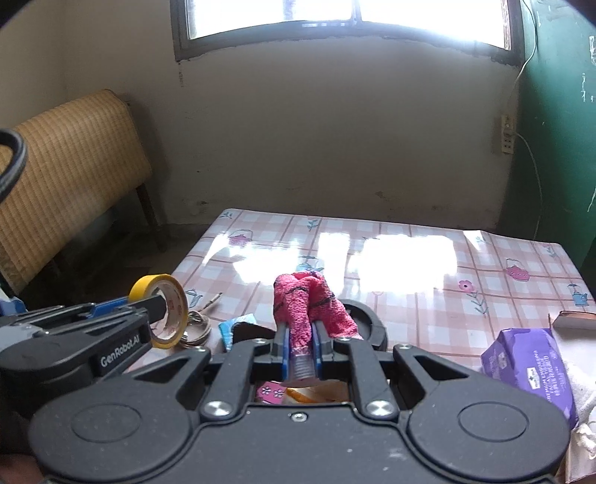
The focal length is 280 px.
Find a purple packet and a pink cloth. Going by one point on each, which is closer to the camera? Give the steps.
Purple packet: pixel (524, 358), depth ~ 21.8 cm
Pink cloth: pixel (303, 296), depth ~ 13.8 cm
Depths: 13.8 < 21.8
Closer: pink cloth
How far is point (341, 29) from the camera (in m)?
0.71
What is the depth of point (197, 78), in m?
0.86
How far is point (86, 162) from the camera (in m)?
0.67
